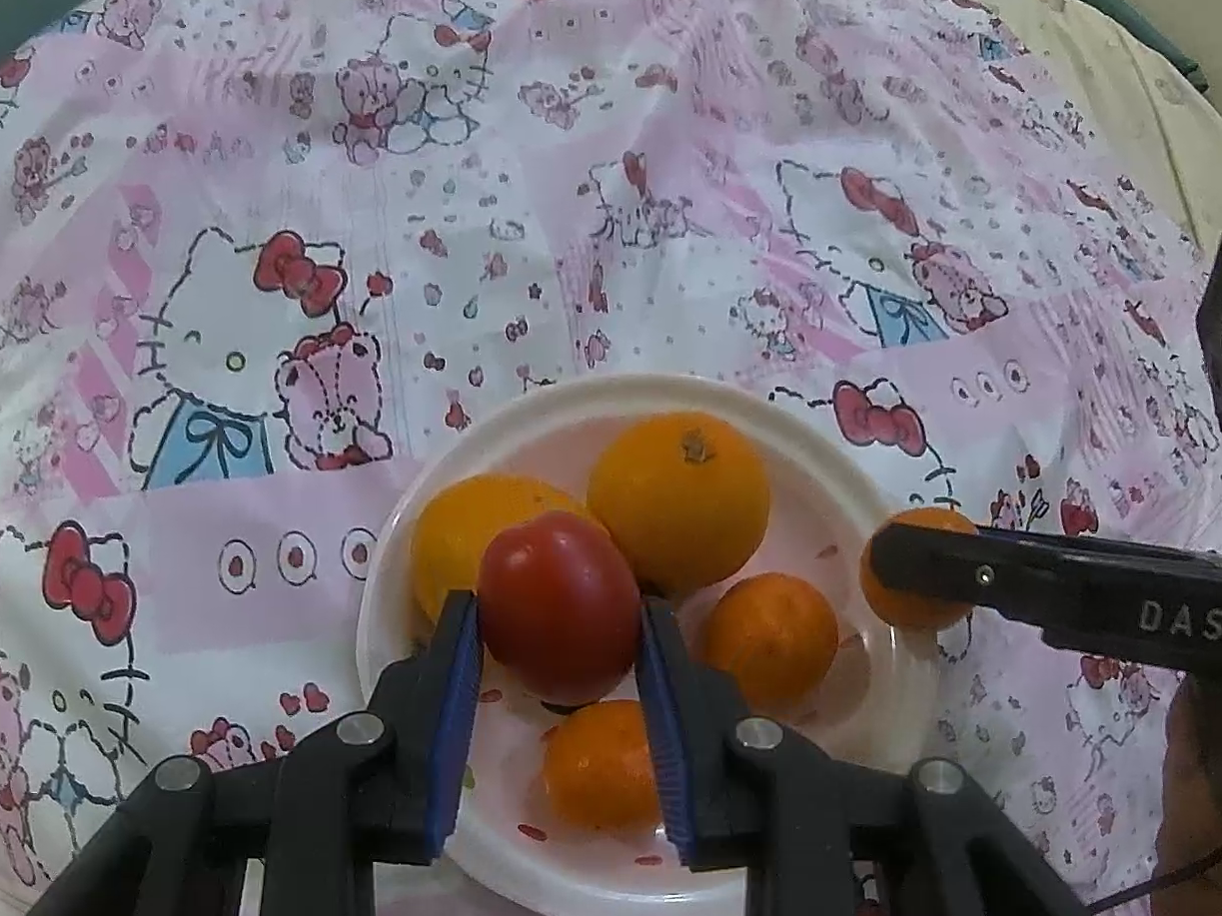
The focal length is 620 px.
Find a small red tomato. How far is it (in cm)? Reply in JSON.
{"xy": [561, 601], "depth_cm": 10.9}
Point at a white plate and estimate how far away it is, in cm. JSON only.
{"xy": [627, 885], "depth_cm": 15.2}
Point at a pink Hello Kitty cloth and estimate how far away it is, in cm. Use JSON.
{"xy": [350, 173], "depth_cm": 28.0}
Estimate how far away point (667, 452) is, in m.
0.19
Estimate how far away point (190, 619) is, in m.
0.17
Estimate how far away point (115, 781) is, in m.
0.15
